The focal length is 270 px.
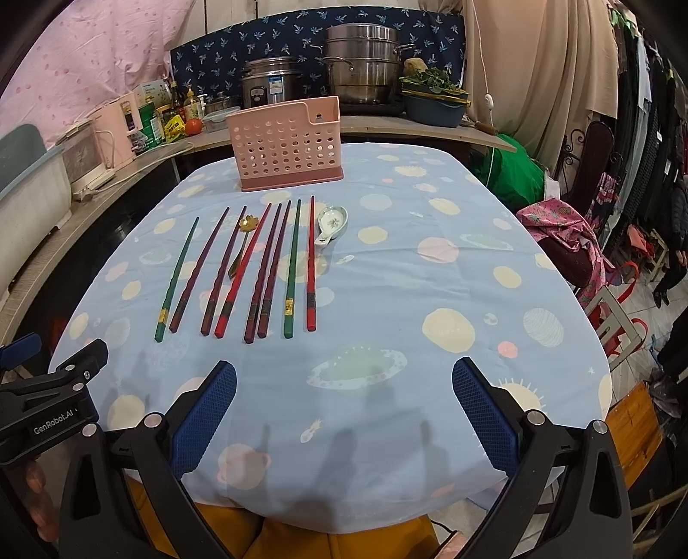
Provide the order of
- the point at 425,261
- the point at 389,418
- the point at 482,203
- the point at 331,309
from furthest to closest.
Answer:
1. the point at 482,203
2. the point at 425,261
3. the point at 331,309
4. the point at 389,418

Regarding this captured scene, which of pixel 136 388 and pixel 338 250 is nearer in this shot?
pixel 136 388

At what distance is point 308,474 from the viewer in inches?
5.50

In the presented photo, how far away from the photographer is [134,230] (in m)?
0.377

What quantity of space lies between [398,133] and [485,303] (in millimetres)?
620

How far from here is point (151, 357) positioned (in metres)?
0.200

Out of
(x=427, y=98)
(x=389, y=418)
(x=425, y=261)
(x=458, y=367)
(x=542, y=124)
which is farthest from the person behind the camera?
(x=542, y=124)

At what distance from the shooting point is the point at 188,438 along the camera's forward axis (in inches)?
2.56

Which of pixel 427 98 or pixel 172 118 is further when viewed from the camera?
pixel 172 118

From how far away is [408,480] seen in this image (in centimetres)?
13.4

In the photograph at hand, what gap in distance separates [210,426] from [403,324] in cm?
17.4

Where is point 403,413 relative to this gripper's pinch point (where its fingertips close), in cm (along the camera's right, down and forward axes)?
(3.9, 5.0, 3.9)

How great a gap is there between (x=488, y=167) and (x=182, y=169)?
111.2cm

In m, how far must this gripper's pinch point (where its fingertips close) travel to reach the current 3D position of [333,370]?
0.071

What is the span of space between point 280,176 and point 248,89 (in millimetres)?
720

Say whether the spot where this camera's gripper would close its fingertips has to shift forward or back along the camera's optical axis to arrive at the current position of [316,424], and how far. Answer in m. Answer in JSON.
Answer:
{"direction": "forward", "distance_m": 0.036}

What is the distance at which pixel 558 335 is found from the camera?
0.650 ft

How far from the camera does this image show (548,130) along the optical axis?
842mm

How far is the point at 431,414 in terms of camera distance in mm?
165

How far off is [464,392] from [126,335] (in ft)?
1.032

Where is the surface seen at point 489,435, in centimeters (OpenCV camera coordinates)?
(5.1, 5.2, 7.3)

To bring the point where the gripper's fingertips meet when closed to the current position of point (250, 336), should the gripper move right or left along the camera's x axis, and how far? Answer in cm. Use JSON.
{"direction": "left", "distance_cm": 8.1}

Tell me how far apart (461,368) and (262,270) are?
224 millimetres

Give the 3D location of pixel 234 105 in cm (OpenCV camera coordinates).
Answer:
(-50.6, -83.3, 92.3)

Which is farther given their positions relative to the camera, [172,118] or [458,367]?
[172,118]

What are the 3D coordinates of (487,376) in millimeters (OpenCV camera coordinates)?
(112, 69, 181)

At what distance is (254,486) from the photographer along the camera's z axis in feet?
0.430
